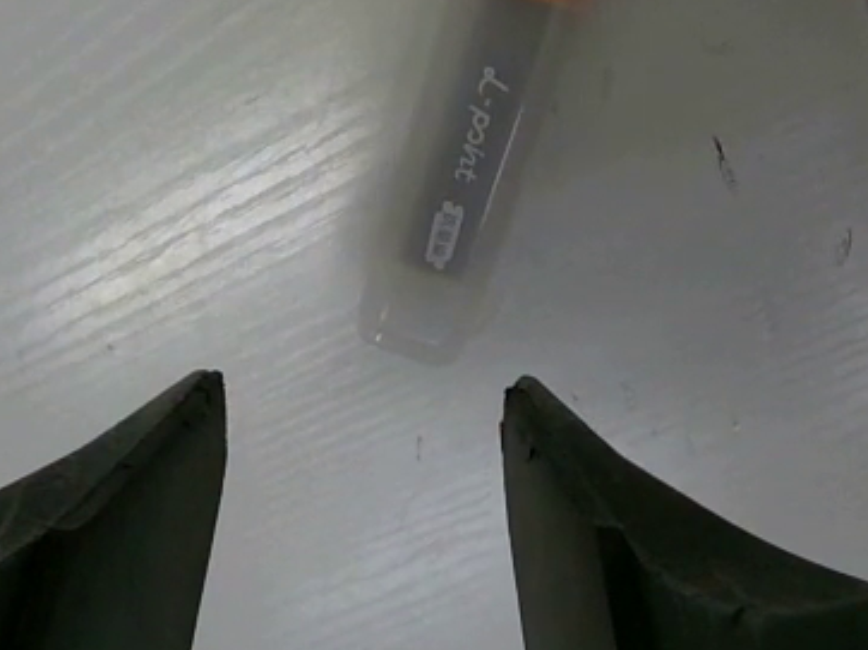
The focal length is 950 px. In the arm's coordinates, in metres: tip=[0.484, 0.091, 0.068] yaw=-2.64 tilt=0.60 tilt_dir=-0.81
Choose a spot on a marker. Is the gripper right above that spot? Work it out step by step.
Marker: at (516, 46)
Going straight down, the gripper lands at: (412, 305)
Gap right in the picture ≈ 0.020 m
Gap up in the picture ≈ 0.053 m
Picture right, in the arm's axes = (cos(yaw), sin(yaw)) = (cos(-2.64), sin(-2.64)) = (-0.877, -0.481)
Picture up, in the arm's axes = (-sin(yaw), cos(yaw)) = (0.481, -0.877)
Move = gap right × picture right + gap up × picture up = 0.020 × (-0.877, -0.481) + 0.053 × (0.481, -0.877) = (0.008, -0.056) m
Goal = tip + move = (0.484, 0.091) + (0.008, -0.056) = (0.492, 0.035) m
Distance to move = √(0.008² + (-0.056)²) = 0.057 m
Lined up (within 0.02 m)? 0.057 ≥ 0.02, so no
